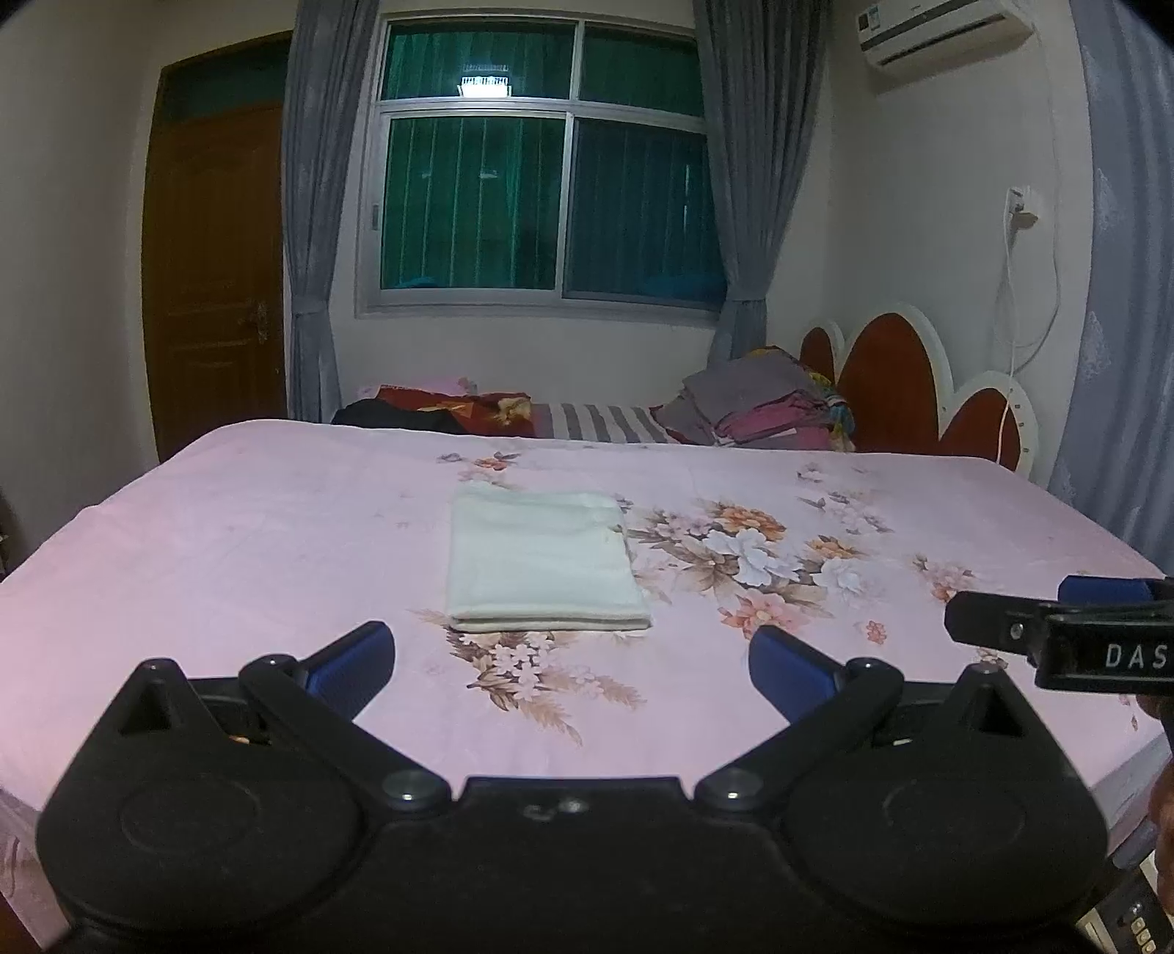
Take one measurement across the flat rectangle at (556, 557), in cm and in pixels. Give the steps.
Physical size ~ 18.1 cm
Edge pixels: (448, 557), (629, 557)
Size in pixels = 629 - 448 = 181 px
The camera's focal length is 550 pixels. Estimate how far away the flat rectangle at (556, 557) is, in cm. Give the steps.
Distance from the camera = focal length * physical size / size in pixels = 550 * 18.1 / 181 = 55.0 cm
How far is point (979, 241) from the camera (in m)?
1.190
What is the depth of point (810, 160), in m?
1.992
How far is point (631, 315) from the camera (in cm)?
227.4
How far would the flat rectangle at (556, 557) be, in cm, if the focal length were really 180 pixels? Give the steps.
Distance from the camera = focal length * physical size / size in pixels = 180 * 18.1 / 181 = 18.0 cm
